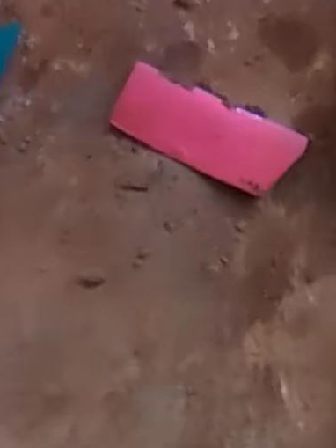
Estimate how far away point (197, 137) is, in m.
0.395
